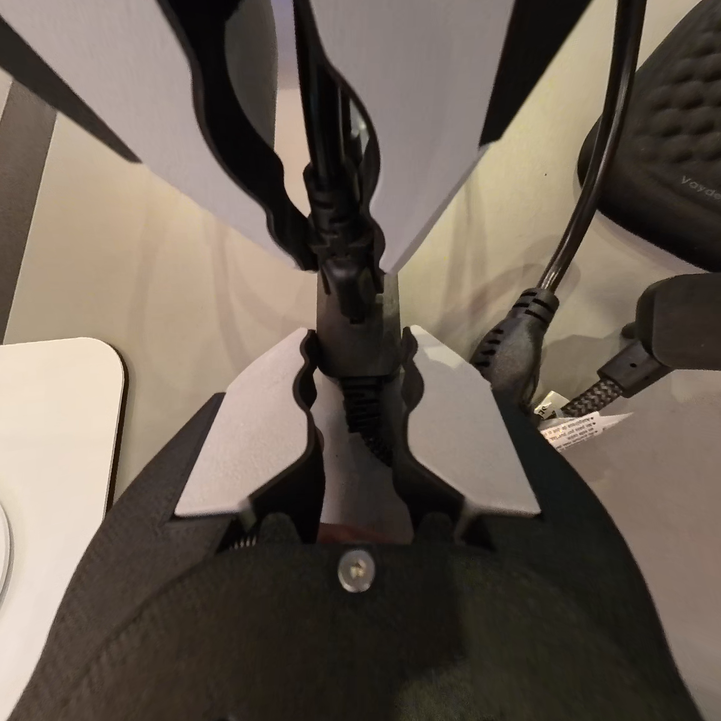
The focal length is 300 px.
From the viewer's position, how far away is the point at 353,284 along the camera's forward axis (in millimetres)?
105

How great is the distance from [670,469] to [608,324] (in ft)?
0.225

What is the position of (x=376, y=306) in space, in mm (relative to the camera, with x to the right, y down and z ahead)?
(7, -24, 135)

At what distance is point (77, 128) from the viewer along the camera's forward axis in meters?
0.218

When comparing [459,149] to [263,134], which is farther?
[263,134]

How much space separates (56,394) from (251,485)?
0.564ft

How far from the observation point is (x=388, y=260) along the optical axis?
8.9 centimetres

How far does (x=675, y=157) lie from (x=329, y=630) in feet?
0.763

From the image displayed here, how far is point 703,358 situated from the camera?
0.105 meters

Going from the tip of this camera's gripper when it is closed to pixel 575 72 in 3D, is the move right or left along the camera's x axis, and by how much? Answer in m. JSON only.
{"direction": "right", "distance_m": 0.134}

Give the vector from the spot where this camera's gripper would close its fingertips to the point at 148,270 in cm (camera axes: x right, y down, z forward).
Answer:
(-12.8, -4.3, 4.0)

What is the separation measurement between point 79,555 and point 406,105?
21.3 centimetres

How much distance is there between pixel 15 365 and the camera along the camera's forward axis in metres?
0.171

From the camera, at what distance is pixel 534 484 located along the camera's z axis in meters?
0.066

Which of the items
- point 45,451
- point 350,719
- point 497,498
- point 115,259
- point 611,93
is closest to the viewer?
point 350,719

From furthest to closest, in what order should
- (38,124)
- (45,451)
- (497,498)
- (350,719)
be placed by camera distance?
(38,124) > (45,451) > (497,498) > (350,719)

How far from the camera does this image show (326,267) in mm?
103

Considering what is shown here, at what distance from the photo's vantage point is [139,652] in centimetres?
4.1

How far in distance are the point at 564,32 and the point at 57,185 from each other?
297 millimetres

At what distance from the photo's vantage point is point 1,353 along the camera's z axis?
0.569ft

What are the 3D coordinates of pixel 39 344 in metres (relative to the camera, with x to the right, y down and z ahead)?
(-0.183, -0.009, 0.173)

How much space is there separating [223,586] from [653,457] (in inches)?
6.80

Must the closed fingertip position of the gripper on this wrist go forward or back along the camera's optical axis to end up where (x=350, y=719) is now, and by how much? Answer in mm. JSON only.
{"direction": "back", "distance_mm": 106}

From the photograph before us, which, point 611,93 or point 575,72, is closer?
point 611,93

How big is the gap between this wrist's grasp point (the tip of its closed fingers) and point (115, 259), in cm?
16.6

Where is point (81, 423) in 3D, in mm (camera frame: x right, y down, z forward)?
(-146, 33, 158)

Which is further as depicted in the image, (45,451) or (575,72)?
(575,72)
